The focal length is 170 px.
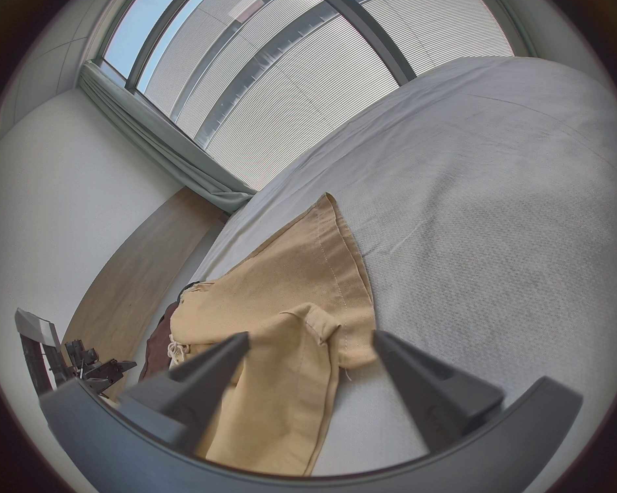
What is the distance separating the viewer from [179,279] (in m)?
0.903

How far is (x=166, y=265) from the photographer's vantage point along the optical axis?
0.847 metres

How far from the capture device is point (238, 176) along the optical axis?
1.180m

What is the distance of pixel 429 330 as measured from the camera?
71 mm

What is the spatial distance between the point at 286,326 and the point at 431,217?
129 mm

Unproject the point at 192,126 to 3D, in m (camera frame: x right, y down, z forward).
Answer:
(-0.848, -0.874, 0.928)

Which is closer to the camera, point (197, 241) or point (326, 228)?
point (326, 228)

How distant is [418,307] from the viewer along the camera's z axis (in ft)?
0.274

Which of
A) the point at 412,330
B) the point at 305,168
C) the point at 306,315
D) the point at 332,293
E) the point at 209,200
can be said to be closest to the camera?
the point at 412,330

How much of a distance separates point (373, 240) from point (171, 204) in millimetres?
1396

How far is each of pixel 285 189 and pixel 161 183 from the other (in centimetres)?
124.3

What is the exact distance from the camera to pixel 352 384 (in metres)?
0.081

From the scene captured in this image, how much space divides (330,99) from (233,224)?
3.203 feet

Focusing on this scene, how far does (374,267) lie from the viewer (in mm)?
123

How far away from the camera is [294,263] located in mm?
174

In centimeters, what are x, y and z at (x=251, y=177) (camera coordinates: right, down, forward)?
(-42.6, -51.7, 118.9)

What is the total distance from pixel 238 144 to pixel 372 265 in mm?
1271

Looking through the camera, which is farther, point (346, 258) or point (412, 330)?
point (346, 258)

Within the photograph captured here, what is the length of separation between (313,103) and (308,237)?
42.63 inches

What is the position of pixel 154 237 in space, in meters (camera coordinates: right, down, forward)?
(-0.976, -0.056, 0.847)

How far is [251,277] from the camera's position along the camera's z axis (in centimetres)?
22.5

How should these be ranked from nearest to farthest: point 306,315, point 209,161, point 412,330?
point 412,330 < point 306,315 < point 209,161

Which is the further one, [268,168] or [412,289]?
[268,168]
